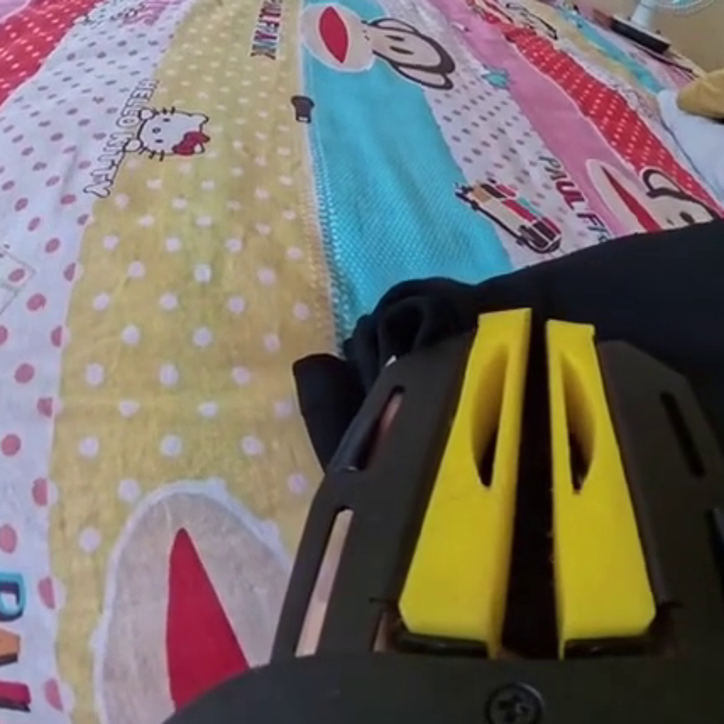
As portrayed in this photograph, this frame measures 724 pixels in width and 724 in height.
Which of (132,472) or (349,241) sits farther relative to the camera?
(349,241)

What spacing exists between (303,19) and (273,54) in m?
0.138

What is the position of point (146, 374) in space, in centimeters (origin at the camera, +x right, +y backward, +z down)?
(-9.1, -19.8, 0.6)

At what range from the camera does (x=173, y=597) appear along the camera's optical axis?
148 mm

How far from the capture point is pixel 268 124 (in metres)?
0.339

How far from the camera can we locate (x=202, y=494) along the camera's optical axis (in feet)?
0.566

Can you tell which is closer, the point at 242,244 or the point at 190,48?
the point at 242,244

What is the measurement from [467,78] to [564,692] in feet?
1.968

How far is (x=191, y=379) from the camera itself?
0.660 feet

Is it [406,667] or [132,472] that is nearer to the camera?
[406,667]

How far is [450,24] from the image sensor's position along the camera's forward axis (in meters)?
0.685

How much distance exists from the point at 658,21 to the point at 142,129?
183.7 centimetres

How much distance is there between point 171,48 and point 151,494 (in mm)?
412

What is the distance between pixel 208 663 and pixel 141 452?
7.8cm

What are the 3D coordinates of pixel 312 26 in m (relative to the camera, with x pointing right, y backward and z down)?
(-0.088, -0.498, -0.387)

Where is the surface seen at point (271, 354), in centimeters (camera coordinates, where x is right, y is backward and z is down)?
(-4.0, -21.7, -0.3)

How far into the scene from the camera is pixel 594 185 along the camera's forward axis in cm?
42.0

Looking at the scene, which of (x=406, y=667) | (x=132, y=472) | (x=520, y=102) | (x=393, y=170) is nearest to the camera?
(x=406, y=667)

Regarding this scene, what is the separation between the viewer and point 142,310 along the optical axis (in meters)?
0.216

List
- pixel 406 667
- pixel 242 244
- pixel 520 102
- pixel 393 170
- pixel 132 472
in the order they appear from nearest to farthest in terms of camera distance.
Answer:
pixel 406 667, pixel 132 472, pixel 242 244, pixel 393 170, pixel 520 102

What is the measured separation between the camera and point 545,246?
1.074 ft

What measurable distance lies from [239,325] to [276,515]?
0.089 m

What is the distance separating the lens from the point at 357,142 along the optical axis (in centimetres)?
35.3
